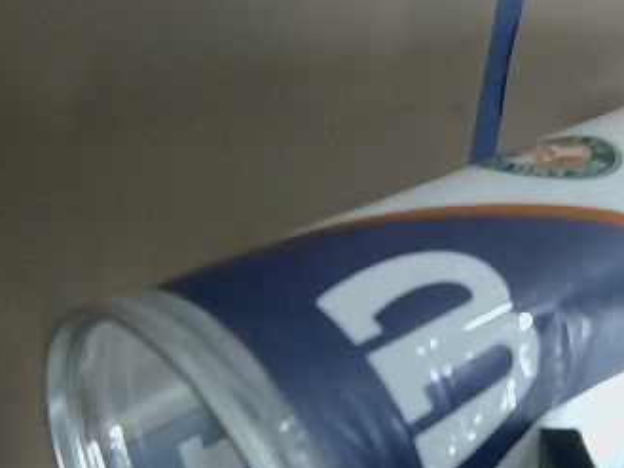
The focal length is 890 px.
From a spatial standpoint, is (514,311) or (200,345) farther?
(514,311)

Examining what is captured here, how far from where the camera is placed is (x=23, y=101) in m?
0.155

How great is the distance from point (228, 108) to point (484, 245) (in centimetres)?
6.2

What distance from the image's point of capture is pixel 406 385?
0.122 m

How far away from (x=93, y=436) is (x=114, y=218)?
0.040 meters

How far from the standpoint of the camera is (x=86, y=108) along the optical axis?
0.530ft

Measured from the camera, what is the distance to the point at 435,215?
14.9cm

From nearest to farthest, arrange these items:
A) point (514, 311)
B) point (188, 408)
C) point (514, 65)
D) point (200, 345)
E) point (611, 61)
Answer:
point (200, 345), point (514, 311), point (188, 408), point (514, 65), point (611, 61)

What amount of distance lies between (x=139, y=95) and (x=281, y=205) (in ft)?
0.137

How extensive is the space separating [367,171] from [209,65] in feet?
0.161

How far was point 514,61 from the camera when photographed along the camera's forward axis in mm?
226

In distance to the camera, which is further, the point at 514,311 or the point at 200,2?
the point at 200,2

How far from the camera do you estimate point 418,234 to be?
14.4 centimetres

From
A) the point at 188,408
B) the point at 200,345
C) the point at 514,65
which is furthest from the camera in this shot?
the point at 514,65

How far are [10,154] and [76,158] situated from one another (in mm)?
12

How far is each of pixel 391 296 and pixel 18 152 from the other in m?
0.071

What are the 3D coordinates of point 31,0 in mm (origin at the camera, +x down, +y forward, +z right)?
(-38, 151, -45)

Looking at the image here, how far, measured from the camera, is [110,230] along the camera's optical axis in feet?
0.564

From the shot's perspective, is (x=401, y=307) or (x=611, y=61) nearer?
(x=401, y=307)

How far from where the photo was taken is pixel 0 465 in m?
0.173

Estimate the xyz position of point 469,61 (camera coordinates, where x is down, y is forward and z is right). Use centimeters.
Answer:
(-4.2, 21.6, 3.8)

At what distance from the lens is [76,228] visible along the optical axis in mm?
167

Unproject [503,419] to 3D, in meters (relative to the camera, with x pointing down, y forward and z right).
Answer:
(0.028, 0.131, 0.029)
